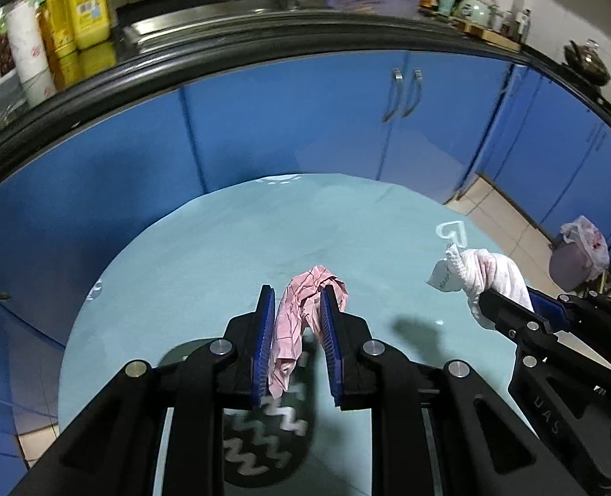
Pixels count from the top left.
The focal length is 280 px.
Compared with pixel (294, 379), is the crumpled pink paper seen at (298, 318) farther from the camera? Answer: no
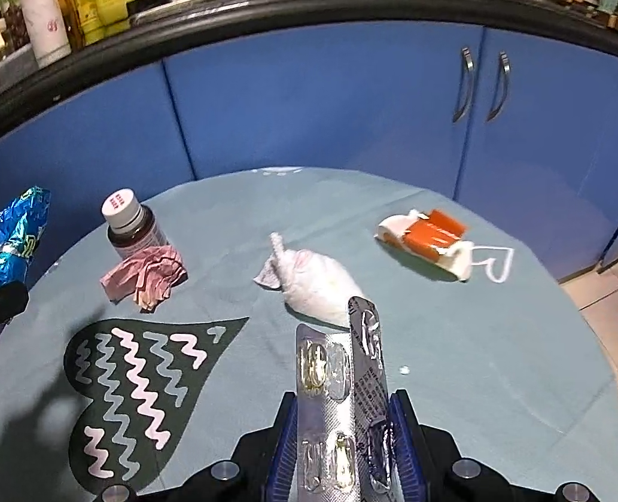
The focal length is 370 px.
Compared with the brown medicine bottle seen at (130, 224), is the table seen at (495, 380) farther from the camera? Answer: no
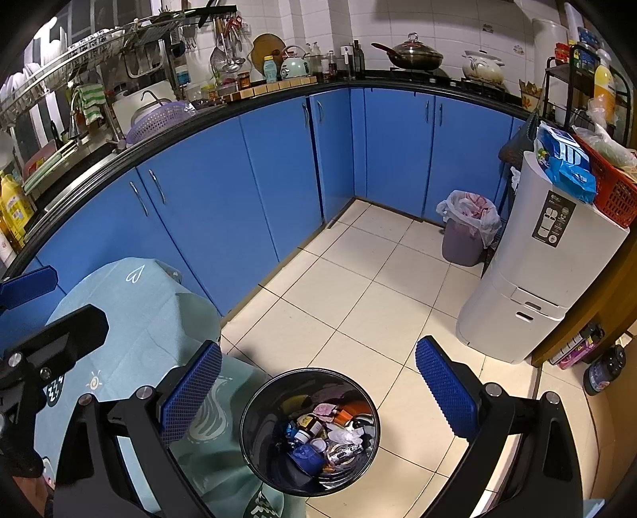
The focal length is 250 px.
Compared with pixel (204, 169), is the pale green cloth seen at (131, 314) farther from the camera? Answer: no
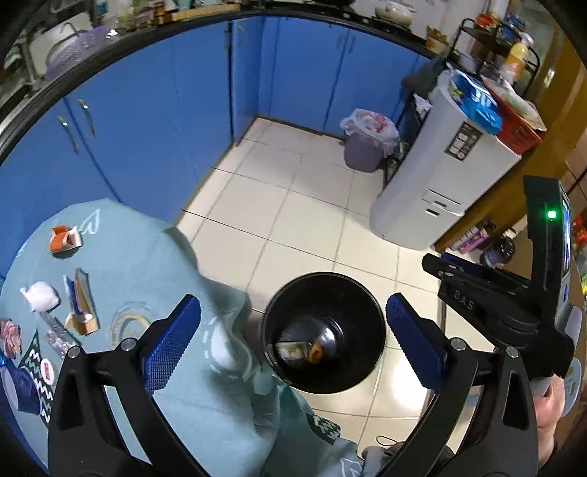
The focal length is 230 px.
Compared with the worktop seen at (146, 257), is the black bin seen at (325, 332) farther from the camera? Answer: yes
